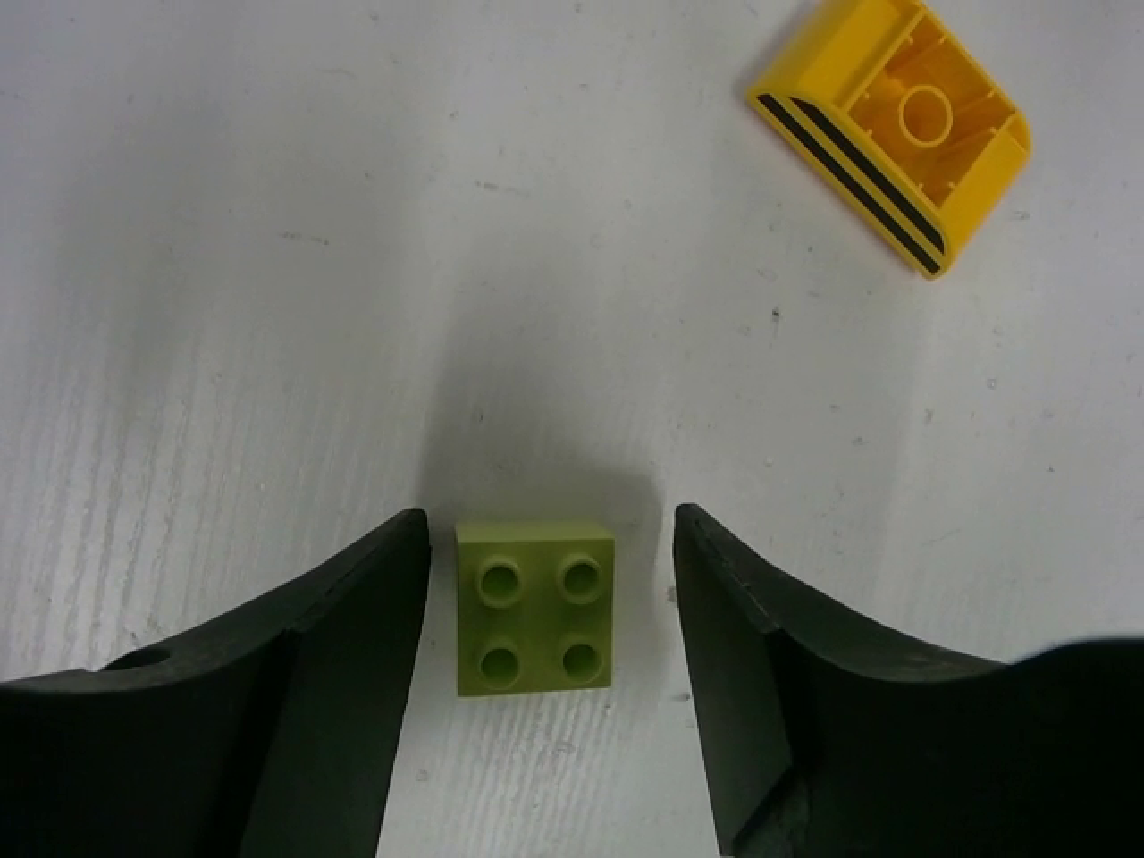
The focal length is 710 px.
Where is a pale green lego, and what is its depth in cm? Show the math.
Position in the image: (533, 580)
Opposite edges: (459, 609), (613, 607)
Size in the image = √((613 - 459)² + (609 - 607)²) = 154 px
Actual size ≈ 3.0 cm
Depth = focal length · actual size / size in the image = 710 · 3.0 / 154 = 13.8 cm
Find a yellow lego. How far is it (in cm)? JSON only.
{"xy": [876, 93], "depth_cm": 15.0}
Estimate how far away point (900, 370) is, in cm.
17.3
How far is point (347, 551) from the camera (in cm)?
11.7
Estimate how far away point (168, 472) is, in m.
0.142
